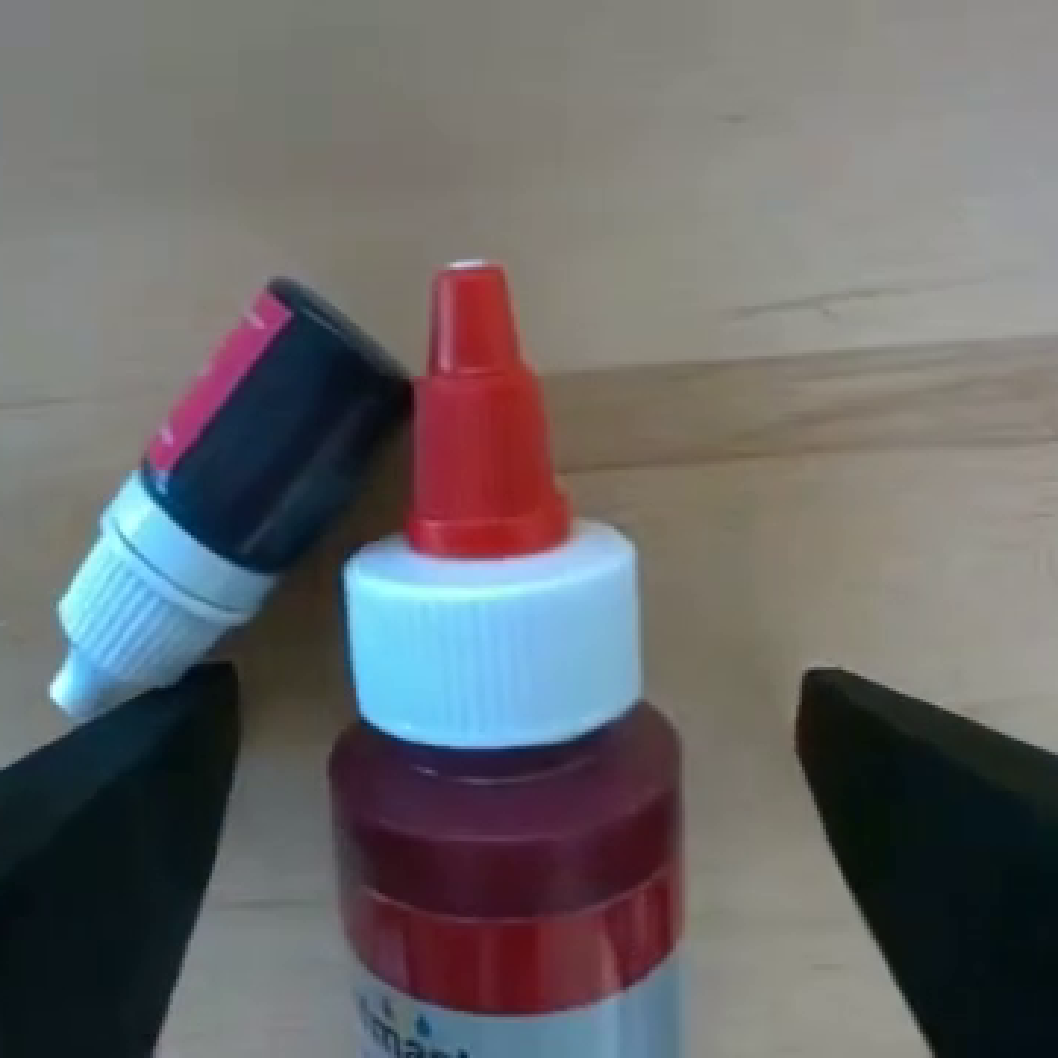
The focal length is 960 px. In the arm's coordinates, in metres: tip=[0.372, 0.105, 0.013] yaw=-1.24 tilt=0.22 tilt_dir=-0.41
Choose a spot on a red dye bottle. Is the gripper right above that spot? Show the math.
Red dye bottle: pixel (504, 794)
Going straight down, the gripper lands at: (522, 703)
Error right in the image ≈ -0.008 m
Error up in the image ≈ 0.002 m
Image right, in the arm's axes = (cos(yaw), sin(yaw)) = (cos(-1.24), sin(-1.24)) = (0.325, -0.946)
Image up, in the arm's axes = (-sin(yaw), cos(yaw)) = (0.946, 0.325)
Move = error right × image right + error up × image up = -0.008 × (0.325, -0.946) + 0.002 × (0.946, 0.325) = (-0.001, 0.008) m
New position = tip + move = (0.372, 0.105) + (-0.001, 0.008) = (0.371, 0.113) m
Length of the move = √((-0.001)² + 0.008²) = 0.008 m
Lined up (within 0.02 m)? 0.008 < 0.02, so yes
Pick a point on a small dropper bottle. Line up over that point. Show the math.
Small dropper bottle: pixel (239, 468)
Going straight down, the gripper lands at: (522, 703)
Error right in the image ≈ -0.030 m
Error up in the image ≈ 0.028 m
Image right, in the arm's axes = (cos(yaw), sin(yaw)) = (cos(-1.24), sin(-1.24)) = (0.325, -0.946)
Image up, in the arm's axes = (-sin(yaw), cos(yaw)) = (0.946, 0.325)
Move = error right × image right + error up × image up = -0.030 × (0.325, -0.946) + 0.028 × (0.946, 0.325) = (0.017, 0.037) m
New position = tip + move = (0.372, 0.105) + (0.017, 0.037) = (0.389, 0.142) m
Length of the move = √(0.017² + 0.037²) = 0.041 m
Already lined up (within 0.02 m)? 0.041 ≥ 0.02, so no
